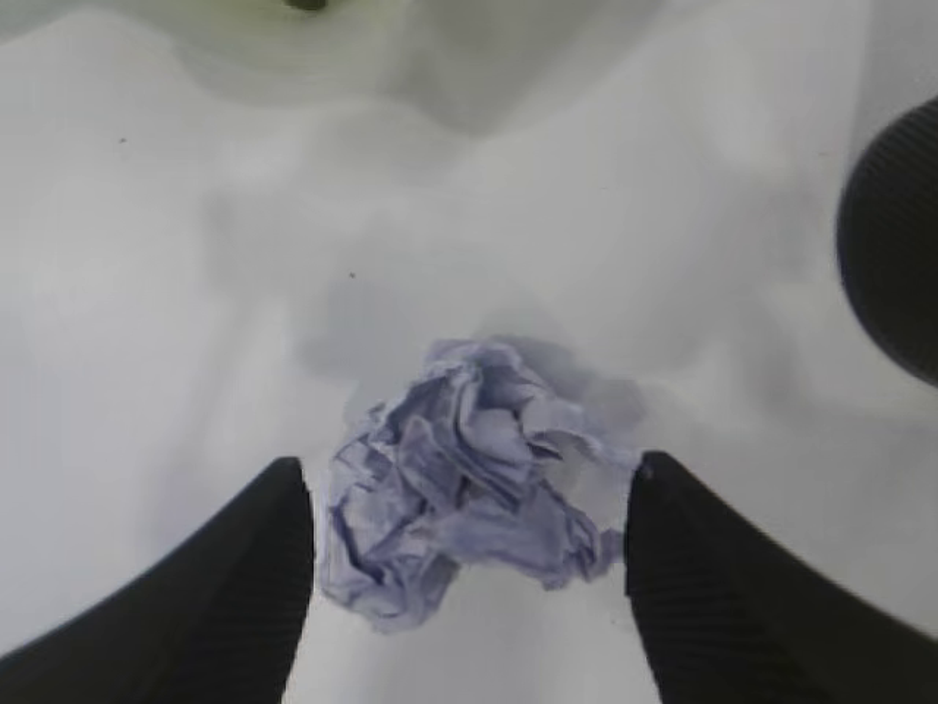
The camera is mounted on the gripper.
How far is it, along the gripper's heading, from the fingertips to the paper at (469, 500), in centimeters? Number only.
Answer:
1.3
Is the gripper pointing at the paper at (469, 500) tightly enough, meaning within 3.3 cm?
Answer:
Yes
